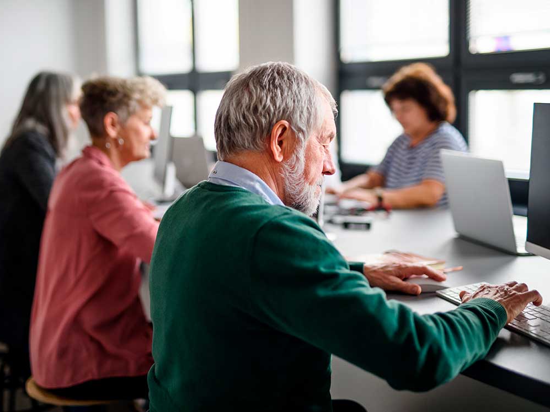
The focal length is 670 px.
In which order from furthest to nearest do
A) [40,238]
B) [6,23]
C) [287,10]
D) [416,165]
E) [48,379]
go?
[6,23] → [287,10] → [416,165] → [40,238] → [48,379]

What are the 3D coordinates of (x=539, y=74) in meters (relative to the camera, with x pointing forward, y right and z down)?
(3.01, 1.19, -0.59)

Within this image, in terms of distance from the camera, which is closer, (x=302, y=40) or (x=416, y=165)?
(x=416, y=165)

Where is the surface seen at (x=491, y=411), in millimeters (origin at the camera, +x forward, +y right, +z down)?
(1623, 523, 499)

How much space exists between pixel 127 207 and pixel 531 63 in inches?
80.3

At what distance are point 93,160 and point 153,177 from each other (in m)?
1.78

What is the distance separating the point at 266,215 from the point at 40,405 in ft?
7.66

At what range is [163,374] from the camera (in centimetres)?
121

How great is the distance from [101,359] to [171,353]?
902 mm

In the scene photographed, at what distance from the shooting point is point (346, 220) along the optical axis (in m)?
2.55

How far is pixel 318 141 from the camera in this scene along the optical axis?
1.26m

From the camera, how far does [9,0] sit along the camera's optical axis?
528 cm

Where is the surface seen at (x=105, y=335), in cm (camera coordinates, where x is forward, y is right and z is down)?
(200, -51, 39)

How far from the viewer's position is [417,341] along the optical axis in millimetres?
1032

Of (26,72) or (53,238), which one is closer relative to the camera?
(53,238)

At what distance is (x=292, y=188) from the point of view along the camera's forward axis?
1251 mm

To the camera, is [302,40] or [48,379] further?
[302,40]

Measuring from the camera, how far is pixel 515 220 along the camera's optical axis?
7.98 ft

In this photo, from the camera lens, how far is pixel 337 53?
13.7 ft

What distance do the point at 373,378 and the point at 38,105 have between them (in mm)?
2015

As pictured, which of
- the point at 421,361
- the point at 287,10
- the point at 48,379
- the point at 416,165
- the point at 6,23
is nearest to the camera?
the point at 421,361

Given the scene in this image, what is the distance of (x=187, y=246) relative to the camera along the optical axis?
1.13 metres

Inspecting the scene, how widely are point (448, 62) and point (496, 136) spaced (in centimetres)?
49
